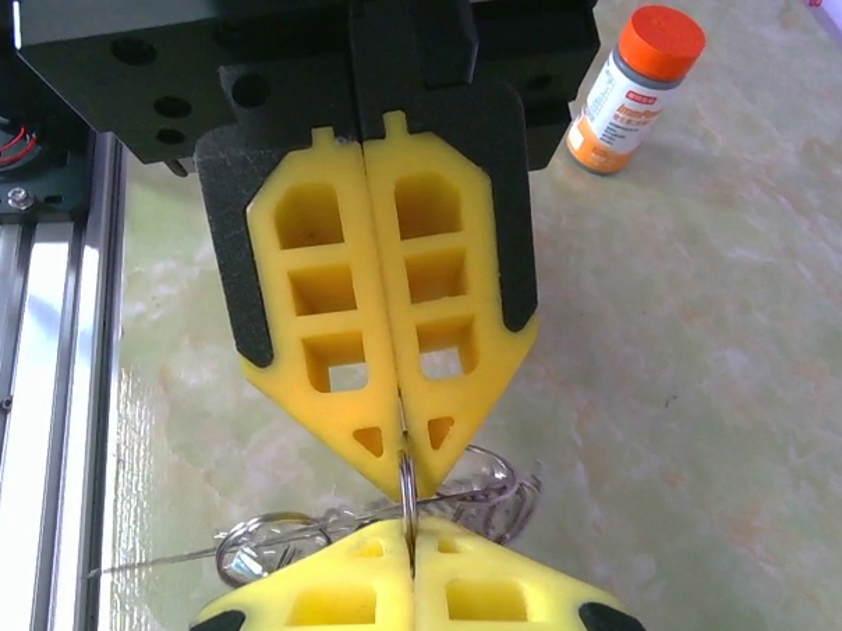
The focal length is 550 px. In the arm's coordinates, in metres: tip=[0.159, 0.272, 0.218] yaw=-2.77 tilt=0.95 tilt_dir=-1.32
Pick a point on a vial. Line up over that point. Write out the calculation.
Vial: at (662, 41)
Spot straight below the gripper: (345, 608)
Error right in the picture: about 0.182 m
Error up in the picture: about 0.315 m
Picture right, in the arm's axes = (cos(yaw), sin(yaw)) = (cos(-2.77), sin(-2.77)) = (-0.932, -0.363)
Picture up, in the arm's axes = (-sin(yaw), cos(yaw)) = (0.363, -0.932)
Move = error right * picture right + error up * picture up = 0.182 * (-0.932, -0.363) + 0.315 * (0.363, -0.932) = (-0.055, -0.360) m
Target = tip + move = (0.159, 0.272) + (-0.055, -0.360) = (0.104, -0.088) m
Length of the move = sqrt((-0.055)^2 + (-0.360)^2) = 0.364 m
Already lined up (within 0.02 m)? 0.364 >= 0.02, so no
